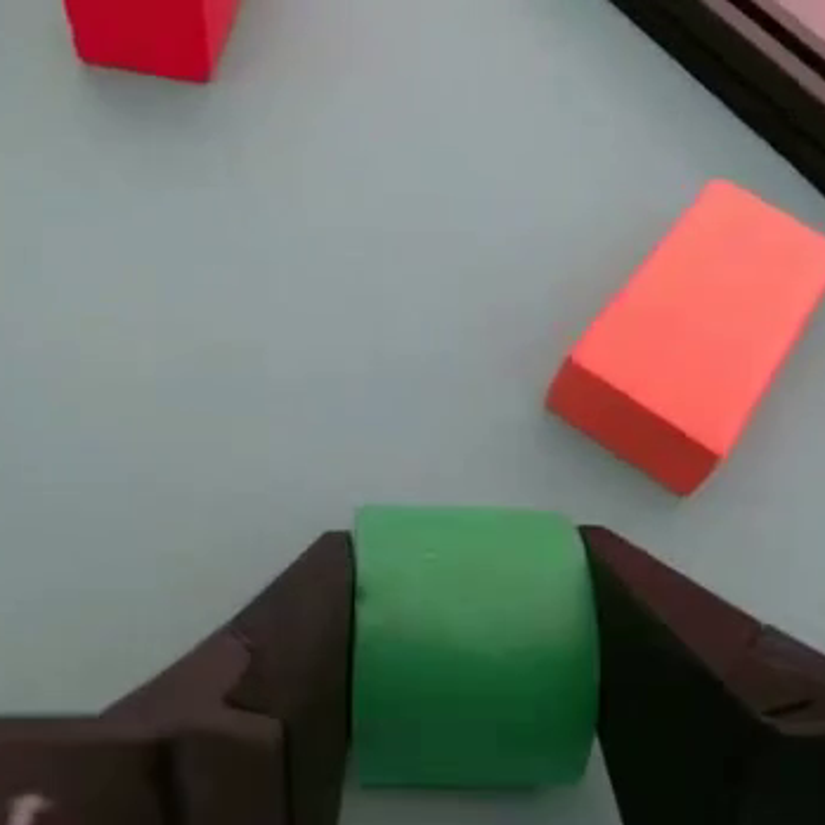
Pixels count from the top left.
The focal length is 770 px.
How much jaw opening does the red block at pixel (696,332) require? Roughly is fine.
about 0.03 meters
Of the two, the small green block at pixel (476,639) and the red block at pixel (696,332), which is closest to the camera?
the small green block
